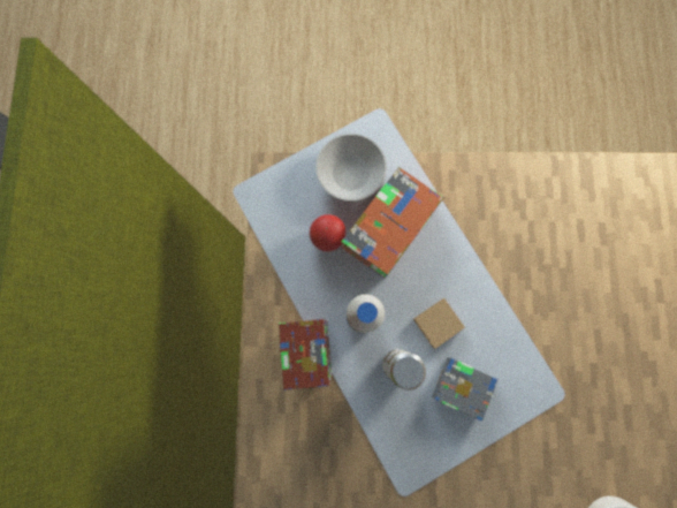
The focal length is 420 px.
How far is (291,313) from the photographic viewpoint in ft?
2.51

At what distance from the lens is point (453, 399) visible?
706mm

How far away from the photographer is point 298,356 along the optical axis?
59.4 cm

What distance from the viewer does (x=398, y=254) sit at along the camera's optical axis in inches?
28.25

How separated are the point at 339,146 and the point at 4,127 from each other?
4.423ft

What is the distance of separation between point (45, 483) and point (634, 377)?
3.027 ft

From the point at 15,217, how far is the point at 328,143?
49.2cm

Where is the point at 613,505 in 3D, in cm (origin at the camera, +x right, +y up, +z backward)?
(44.2, -40.4, -67.4)

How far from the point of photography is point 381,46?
5.762 ft

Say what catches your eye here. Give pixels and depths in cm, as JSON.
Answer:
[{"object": "bowl", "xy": [351, 166], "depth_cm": 80.9}, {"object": "can", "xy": [404, 369], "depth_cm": 61.5}, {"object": "box", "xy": [392, 222], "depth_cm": 72.7}]

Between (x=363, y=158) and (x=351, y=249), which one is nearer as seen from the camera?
(x=351, y=249)

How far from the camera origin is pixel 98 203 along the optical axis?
0.65m

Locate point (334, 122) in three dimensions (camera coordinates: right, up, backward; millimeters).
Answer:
(-16, 529, -1699)

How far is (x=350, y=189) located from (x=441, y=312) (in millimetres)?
283

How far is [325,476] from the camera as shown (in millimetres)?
716

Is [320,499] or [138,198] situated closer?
[320,499]

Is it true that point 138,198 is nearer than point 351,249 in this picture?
No

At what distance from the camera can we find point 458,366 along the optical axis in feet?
2.35
